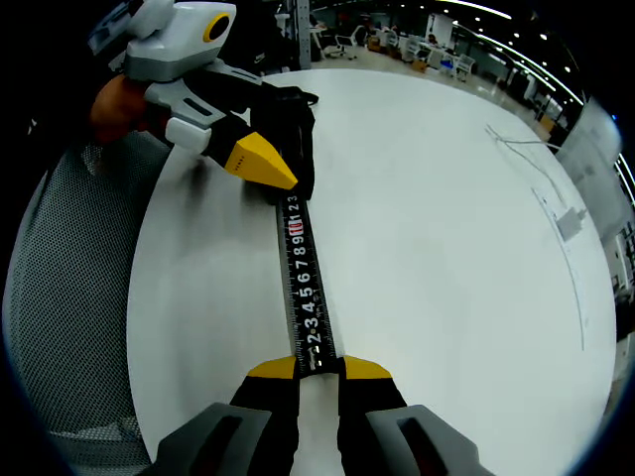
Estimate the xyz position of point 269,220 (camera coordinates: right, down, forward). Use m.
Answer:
(-0.043, -0.026, 0.173)

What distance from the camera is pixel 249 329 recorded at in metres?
0.13

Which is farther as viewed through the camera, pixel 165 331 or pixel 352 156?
pixel 352 156

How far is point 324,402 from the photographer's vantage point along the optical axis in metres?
0.11

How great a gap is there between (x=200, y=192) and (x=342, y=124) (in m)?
0.19

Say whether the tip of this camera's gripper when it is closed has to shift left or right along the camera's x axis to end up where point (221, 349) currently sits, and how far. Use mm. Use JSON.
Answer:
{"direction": "left", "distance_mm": 74}

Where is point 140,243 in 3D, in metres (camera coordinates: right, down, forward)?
(-0.198, -0.009, 0.168)

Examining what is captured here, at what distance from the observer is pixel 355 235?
161mm

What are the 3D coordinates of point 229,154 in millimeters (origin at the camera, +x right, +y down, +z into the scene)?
(-60, -65, 119)

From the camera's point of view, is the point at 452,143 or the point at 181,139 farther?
the point at 452,143

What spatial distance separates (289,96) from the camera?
137 millimetres

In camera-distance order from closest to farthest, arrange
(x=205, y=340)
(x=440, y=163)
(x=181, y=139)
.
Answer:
(x=181, y=139) → (x=205, y=340) → (x=440, y=163)

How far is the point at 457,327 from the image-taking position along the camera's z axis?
12.6 cm

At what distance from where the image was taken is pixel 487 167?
19.7 centimetres

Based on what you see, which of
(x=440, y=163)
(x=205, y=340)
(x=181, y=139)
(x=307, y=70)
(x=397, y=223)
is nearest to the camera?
(x=181, y=139)

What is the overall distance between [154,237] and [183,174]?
0.311ft

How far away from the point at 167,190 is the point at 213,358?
20.5cm

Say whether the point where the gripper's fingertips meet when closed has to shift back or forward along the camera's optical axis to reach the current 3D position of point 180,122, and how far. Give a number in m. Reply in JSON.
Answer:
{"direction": "back", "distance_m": 0.031}

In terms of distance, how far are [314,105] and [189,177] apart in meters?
0.21

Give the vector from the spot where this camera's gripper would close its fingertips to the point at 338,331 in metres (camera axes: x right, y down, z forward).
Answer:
(0.008, -0.009, 0.005)

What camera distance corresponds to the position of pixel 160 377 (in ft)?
0.36

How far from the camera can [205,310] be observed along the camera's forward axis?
13.8 cm

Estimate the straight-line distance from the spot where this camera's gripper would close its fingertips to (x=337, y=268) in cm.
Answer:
5.6

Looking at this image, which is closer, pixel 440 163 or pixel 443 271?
pixel 443 271

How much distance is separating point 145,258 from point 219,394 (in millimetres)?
150

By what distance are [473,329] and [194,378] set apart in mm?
216

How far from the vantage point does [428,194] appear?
0.17 metres
